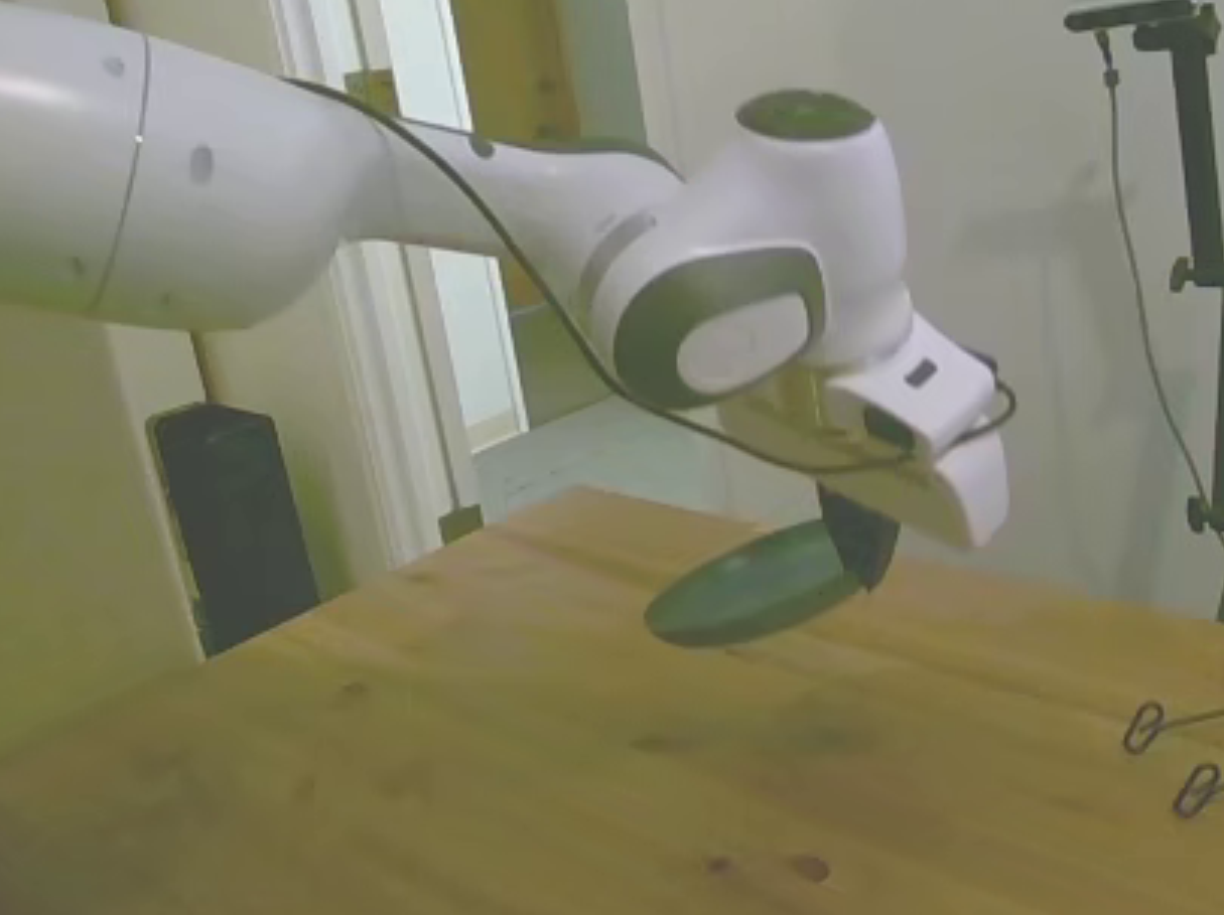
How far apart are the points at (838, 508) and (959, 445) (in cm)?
13.6
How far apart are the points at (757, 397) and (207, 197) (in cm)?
38.1
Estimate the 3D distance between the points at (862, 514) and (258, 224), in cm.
41.8
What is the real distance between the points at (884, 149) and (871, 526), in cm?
25.9
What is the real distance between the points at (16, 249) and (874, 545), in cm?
49.7
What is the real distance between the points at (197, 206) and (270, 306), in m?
0.056
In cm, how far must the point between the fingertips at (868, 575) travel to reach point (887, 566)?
1.5
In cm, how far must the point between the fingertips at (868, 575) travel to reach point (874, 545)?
5.3
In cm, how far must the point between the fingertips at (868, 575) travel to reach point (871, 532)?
6.3
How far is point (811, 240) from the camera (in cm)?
57.3
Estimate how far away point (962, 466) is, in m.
0.630
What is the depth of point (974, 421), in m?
0.636
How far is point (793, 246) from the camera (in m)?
0.565
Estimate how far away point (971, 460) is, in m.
0.634
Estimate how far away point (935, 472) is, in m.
0.633
